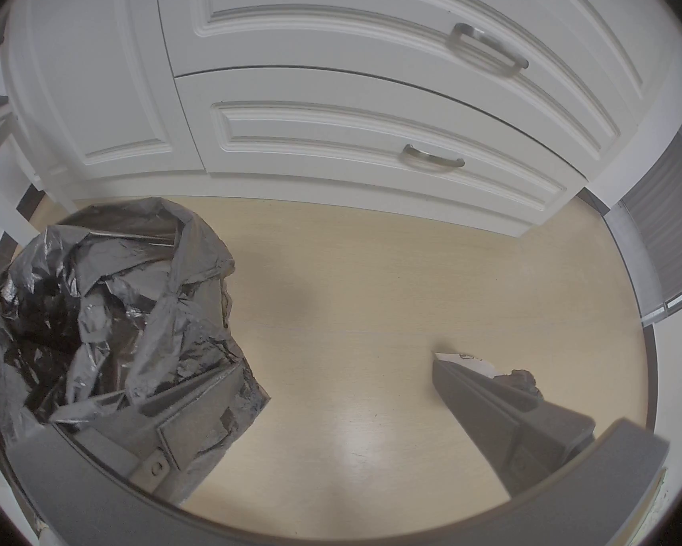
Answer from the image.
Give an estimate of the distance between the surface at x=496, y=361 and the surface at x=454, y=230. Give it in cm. About 30.2 centimeters
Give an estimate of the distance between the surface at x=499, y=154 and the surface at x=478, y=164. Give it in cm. About 4.2 centimeters
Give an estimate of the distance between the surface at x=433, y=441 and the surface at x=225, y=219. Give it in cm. About 55.1 centimeters
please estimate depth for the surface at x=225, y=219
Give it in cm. About 37.5 centimeters
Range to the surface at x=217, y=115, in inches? About 8.8 inches
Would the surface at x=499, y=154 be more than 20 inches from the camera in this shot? No
